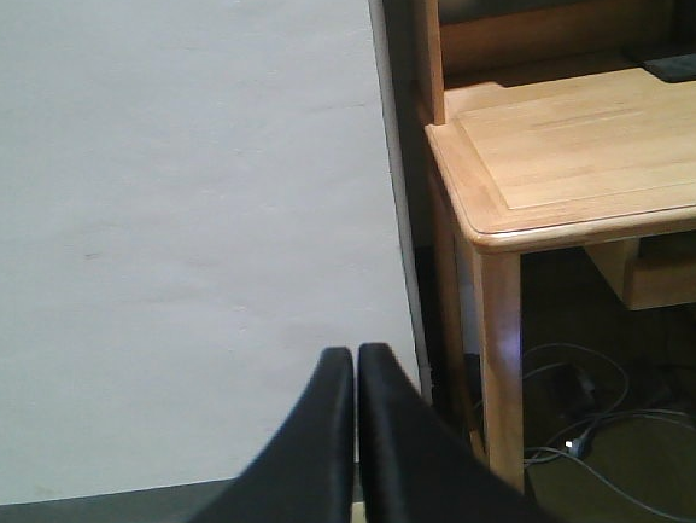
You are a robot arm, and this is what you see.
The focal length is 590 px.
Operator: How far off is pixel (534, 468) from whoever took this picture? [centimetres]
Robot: The camera is 121 cm from pixel (534, 468).
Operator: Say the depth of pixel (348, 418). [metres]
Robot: Pixel (348, 418) sits about 0.09 m away.
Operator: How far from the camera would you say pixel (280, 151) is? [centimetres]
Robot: 80 cm, roughly.
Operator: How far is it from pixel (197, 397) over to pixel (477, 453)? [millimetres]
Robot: Looks like 505 mm.
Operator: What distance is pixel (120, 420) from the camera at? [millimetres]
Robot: Close to 1069 mm.
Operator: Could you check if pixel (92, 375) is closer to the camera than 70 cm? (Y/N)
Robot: N.
